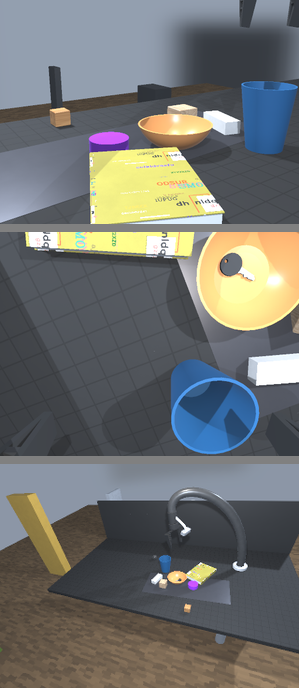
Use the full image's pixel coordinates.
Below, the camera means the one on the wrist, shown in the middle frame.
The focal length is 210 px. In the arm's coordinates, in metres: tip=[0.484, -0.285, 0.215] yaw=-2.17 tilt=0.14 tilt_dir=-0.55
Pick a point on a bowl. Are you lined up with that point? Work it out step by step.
Bowl: at (270, 266)
Where the gripper would land: (149, 343)
Offset right in the image ≈ 0.143 m
Offset up in the image ≈ 0.094 m
Image right, in the arm's axes = (cos(yaw), sin(yaw)) = (cos(-2.17), sin(-2.17)) = (-0.564, -0.826)
Image up, in the arm's axes = (-sin(yaw), cos(yaw)) = (0.826, -0.564)
Move = offset right · image right + offset up · image up = 0.143 · (-0.564, -0.826) + 0.094 · (0.826, -0.564) = (-0.003, -0.171) m
Goal = tip + move = (0.484, -0.285) + (-0.003, -0.171) = (0.481, -0.456) m
Length of the move = √((-0.003)² + (-0.171)²) = 0.171 m
Lined up (within 0.02 m)? 0.171 ≥ 0.02, so no
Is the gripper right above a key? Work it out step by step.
Key: at (234, 266)
Where the gripper would land: (149, 343)
Offset right in the image ≈ 0.099 m
Offset up in the image ≈ 0.094 m
Image right, in the arm's axes = (cos(yaw), sin(yaw)) = (cos(-2.17), sin(-2.17)) = (-0.564, -0.826)
Image up, in the arm's axes = (-sin(yaw), cos(yaw)) = (0.826, -0.564)
Move = offset right · image right + offset up · image up = 0.099 · (-0.564, -0.826) + 0.094 · (0.826, -0.564) = (0.022, -0.135) m
Goal = tip + move = (0.484, -0.285) + (0.022, -0.135) = (0.506, -0.420) m
Length of the move = √(0.022² + (-0.135)²) = 0.137 m
Lined up (within 0.02 m)? 0.137 ≥ 0.02, so no
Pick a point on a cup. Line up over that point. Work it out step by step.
Cup: at (210, 408)
Where the gripper would land: (149, 343)
Offset right in the image ≈ 0.079 m
Offset up in the image ≈ -0.076 m
Image right, in the arm's axes = (cos(yaw), sin(yaw)) = (cos(-2.17), sin(-2.17)) = (-0.564, -0.826)
Image up, in the arm's axes = (-sin(yaw), cos(yaw)) = (0.826, -0.564)
Move = offset right · image right + offset up · image up = 0.079 · (-0.564, -0.826) + (-0.076) · (0.826, -0.564) = (-0.107, -0.022) m
Goal = tip + move = (0.484, -0.285) + (-0.107, -0.022) = (0.377, -0.307) m
Length of the move = √((-0.107)² + (-0.022)²) = 0.109 m
Lined up before moving (within 0.02 m)? 0.109 ≥ 0.02, so no
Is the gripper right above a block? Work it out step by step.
Block: at (286, 368)
Where the gripper would land: (149, 343)
Offset right in the image ≈ 0.174 m
Offset up in the image ≈ -0.028 m
Image right, in the arm's axes = (cos(yaw), sin(yaw)) = (cos(-2.17), sin(-2.17)) = (-0.564, -0.826)
Image up, in the arm's axes = (-sin(yaw), cos(yaw)) = (0.826, -0.564)
Move = offset right · image right + offset up · image up = 0.174 · (-0.564, -0.826) + (-0.028) · (0.826, -0.564) = (-0.121, -0.128) m
Goal = tip + move = (0.484, -0.285) + (-0.121, -0.128) = (0.363, -0.413) m
Length of the move = √((-0.121)² + (-0.128)²) = 0.176 m
Lined up (within 0.02 m)? 0.176 ≥ 0.02, so no
